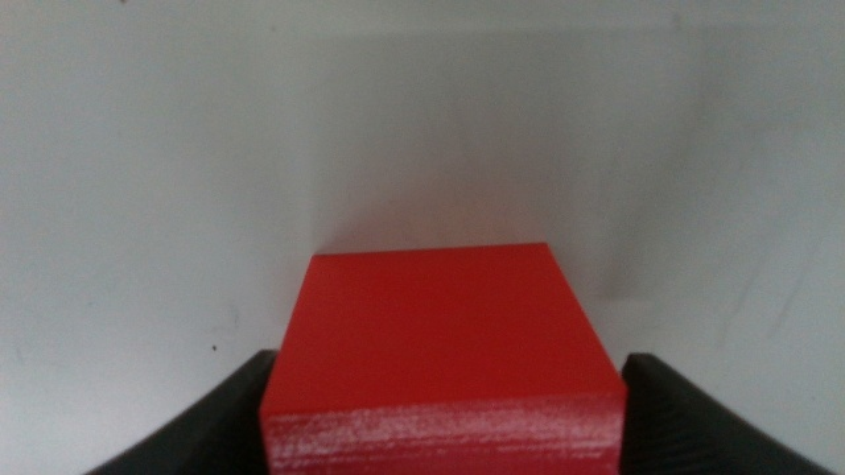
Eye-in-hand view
Q1. Q: in the tool frame, how should the end effector translate to align with the red cube?
A1. 0.2 centimetres left and 2.1 centimetres up.

